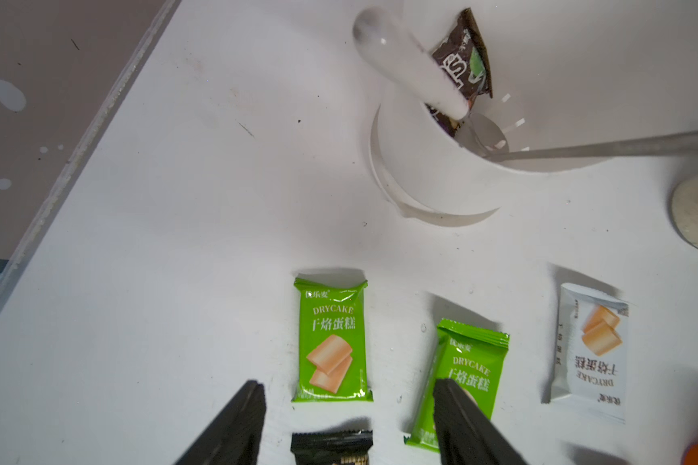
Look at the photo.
end effector tip to the green cookie packet near (x=331, y=339) distance	8.7 centimetres
